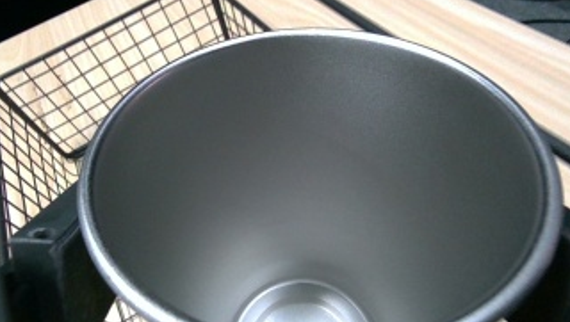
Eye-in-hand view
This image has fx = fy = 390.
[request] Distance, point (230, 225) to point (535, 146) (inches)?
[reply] Around 2.8 inches.
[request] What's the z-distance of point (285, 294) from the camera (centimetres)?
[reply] About 12.5 centimetres.
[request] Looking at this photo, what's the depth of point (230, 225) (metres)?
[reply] Depth: 0.104 metres.
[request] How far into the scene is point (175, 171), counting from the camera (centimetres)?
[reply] The depth is 8.7 centimetres.
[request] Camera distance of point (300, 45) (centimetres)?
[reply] Somewhere near 9.0 centimetres.
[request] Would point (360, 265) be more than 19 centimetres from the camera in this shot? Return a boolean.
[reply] False
